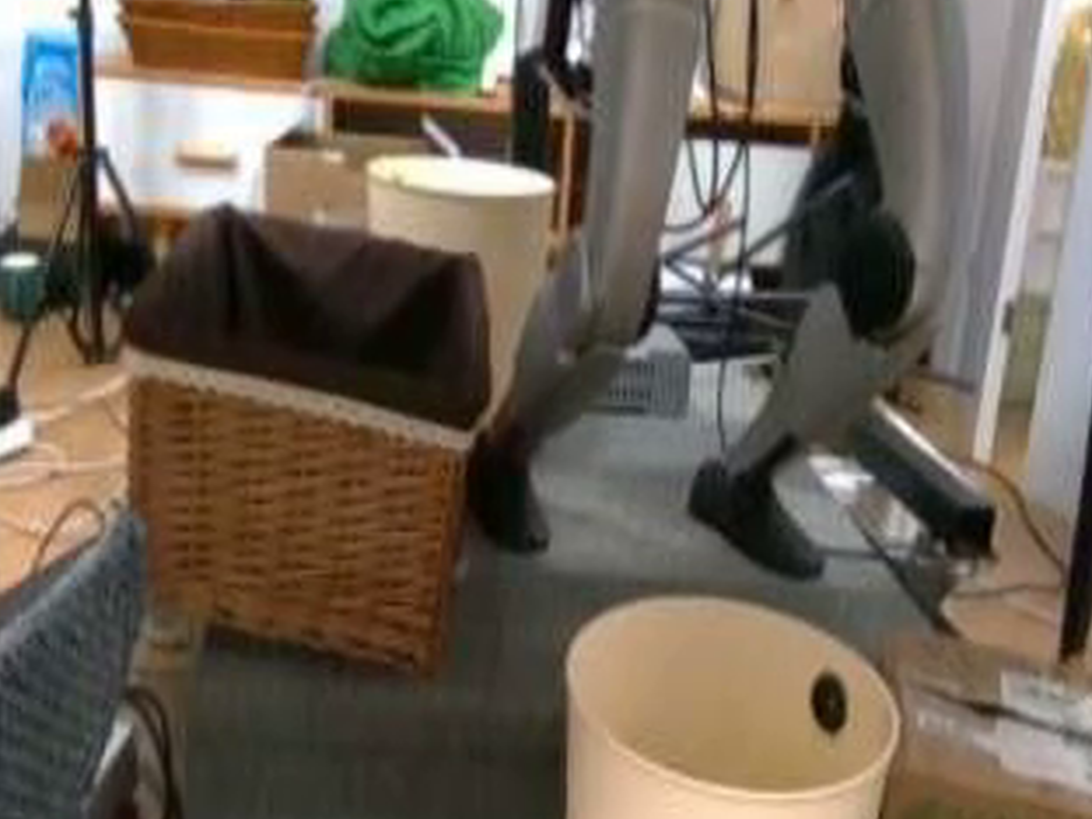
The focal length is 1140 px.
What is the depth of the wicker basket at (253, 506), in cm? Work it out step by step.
True size ≈ 28.7 cm
Endpoints: (131, 478), (452, 552)
Apparent size = √((452 − 131)² + (552 − 478)²) = 329 px
Distance from the camera = focal length × true size ÷ apparent size = 1140 × 28.7 ÷ 329 = 99.4 cm
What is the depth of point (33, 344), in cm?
219.5
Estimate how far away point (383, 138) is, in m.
2.27
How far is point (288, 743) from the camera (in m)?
1.02
